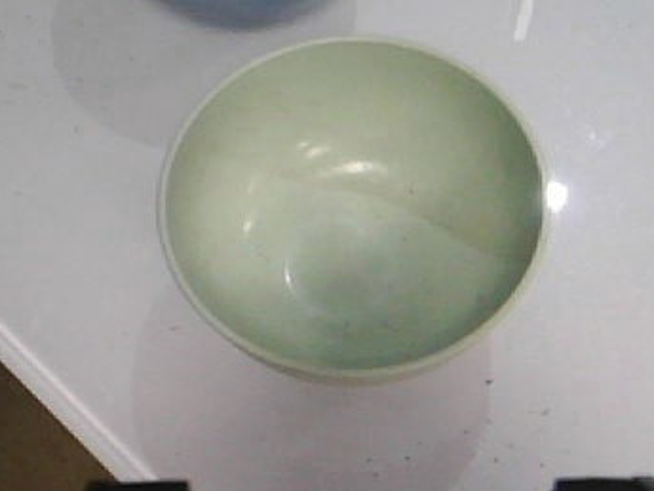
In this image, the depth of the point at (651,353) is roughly 35.4 cm.
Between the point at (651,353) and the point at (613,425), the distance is 3.4 cm.
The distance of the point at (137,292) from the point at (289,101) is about 9.6 cm.
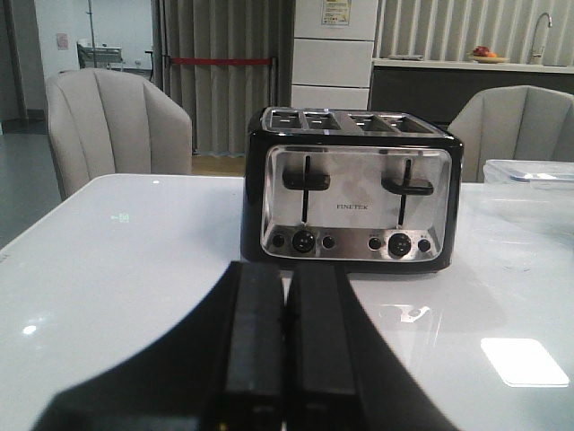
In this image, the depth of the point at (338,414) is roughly 6.9 cm.
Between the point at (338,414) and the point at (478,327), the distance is 44.1 cm.
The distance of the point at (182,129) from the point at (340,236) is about 120.8 cm.
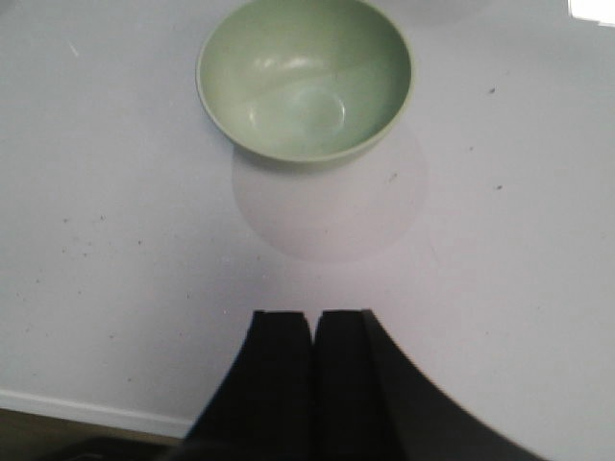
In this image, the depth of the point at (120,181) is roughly 32.8 cm.
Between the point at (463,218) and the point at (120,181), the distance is 23.4 cm.
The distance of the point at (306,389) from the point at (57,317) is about 26.4 cm.
